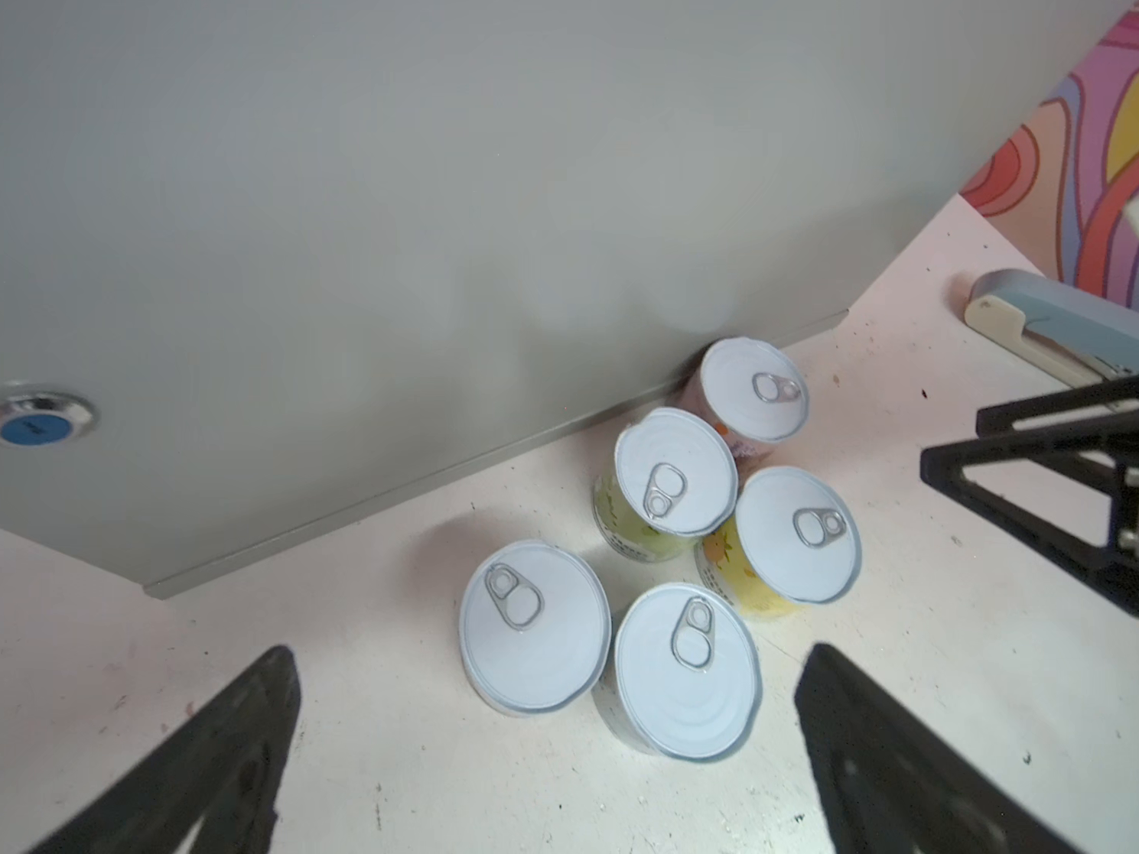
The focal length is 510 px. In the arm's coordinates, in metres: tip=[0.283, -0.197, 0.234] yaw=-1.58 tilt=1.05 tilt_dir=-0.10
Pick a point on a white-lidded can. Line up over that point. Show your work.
White-lidded can: at (535, 603)
Spot straight below the gripper: (481, 727)
Gap right in the image ≈ 0.021 m
Gap up in the image ≈ 0.047 m
Image right, in the arm's axes = (cos(yaw), sin(yaw)) = (cos(-1.58), sin(-1.58)) = (-0.009, -1.000)
Image up, in the arm's axes = (-sin(yaw), cos(yaw)) = (1.000, -0.009)
Move = gap right × image right + gap up × image up = 0.021 × (-0.009, -1.000) + 0.047 × (1.000, -0.009) = (0.047, -0.021) m
New position = tip + move = (0.283, -0.197) + (0.047, -0.021) = (0.330, -0.218) m
Distance to move = √(0.047² + (-0.021)²) = 0.051 m
Lined up before the move (within 0.02 m)? 0.051 ≥ 0.02, so no
